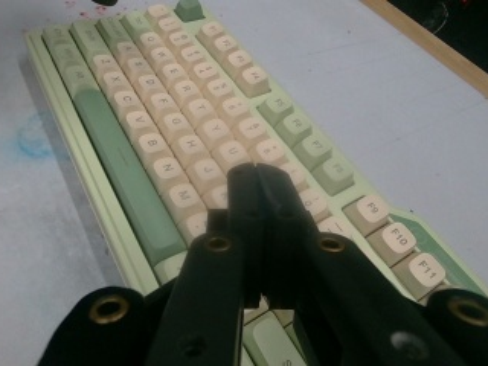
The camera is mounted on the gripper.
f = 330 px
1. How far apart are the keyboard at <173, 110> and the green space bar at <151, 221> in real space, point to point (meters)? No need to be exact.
Around 0.08 metres.
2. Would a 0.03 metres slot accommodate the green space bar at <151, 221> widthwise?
Yes.
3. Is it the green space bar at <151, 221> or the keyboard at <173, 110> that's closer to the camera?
The green space bar.
